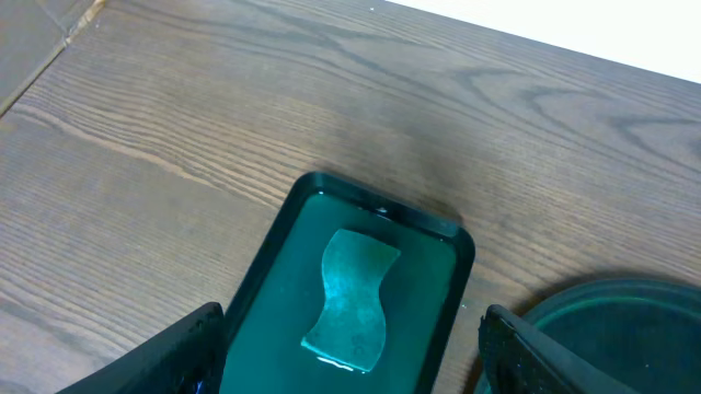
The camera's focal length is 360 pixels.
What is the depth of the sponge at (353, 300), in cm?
32.0
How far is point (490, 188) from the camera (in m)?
0.399
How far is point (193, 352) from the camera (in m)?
0.080
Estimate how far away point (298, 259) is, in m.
0.366
